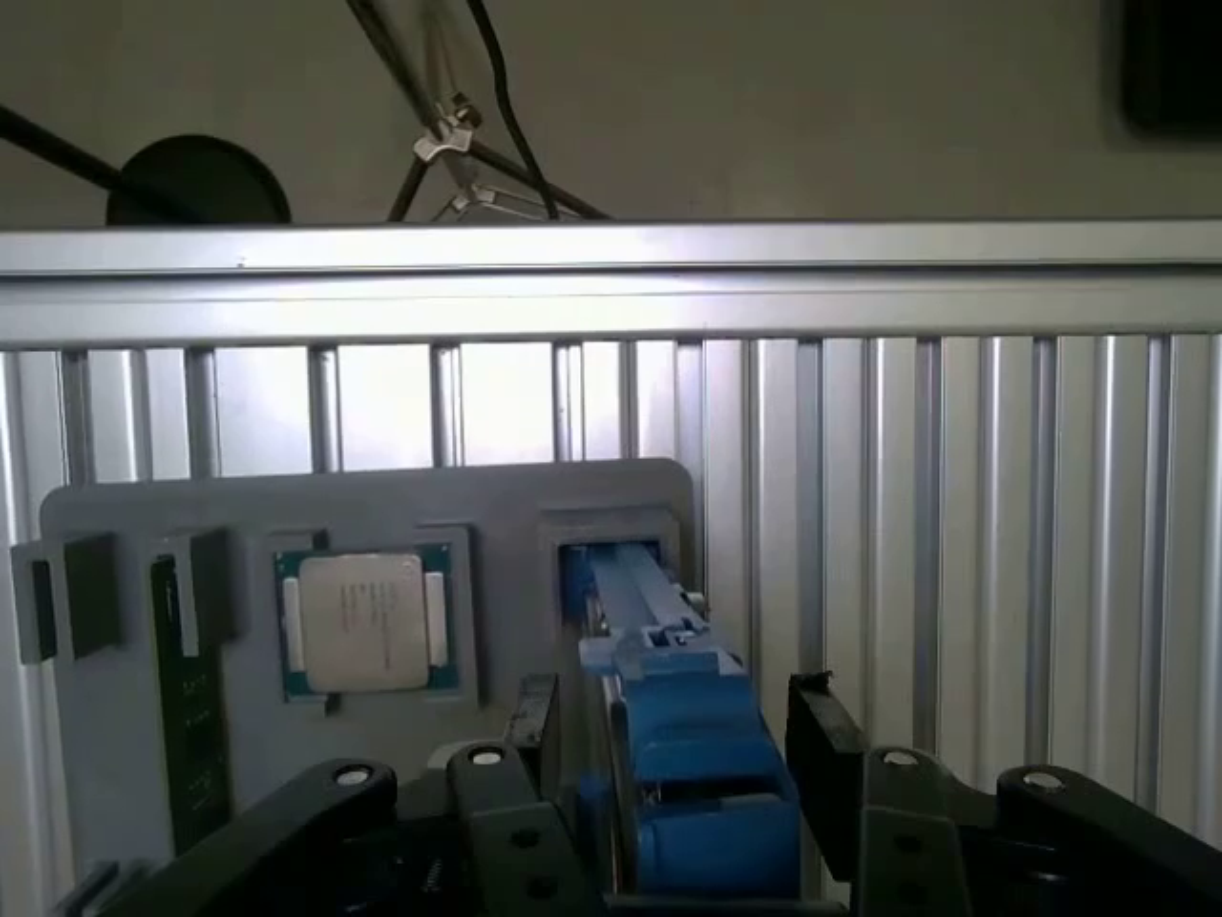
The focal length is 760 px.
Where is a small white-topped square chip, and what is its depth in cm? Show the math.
Position in the image: (363, 600)
Endpoints: (360, 554), (366, 689)
Span in pixels = √((366 − 360)² + (689 − 554)²) = 135 px
True span ≈ 4.2 cm
Distance from the camera = focal length × true span / span in pixels = 760 × 4.2 / 135 = 23.6 cm
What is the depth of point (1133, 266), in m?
0.259
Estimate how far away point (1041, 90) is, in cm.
107.4
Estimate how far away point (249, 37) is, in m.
1.018
